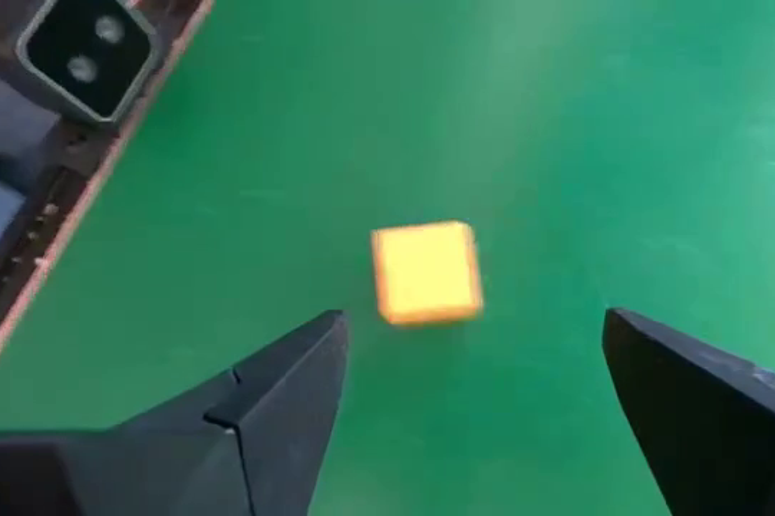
Straight-line distance, gripper fingertips to the yellow block? Answer in centimeters. A rough figure will do. Tell me briefly. About 5 cm from the yellow block.
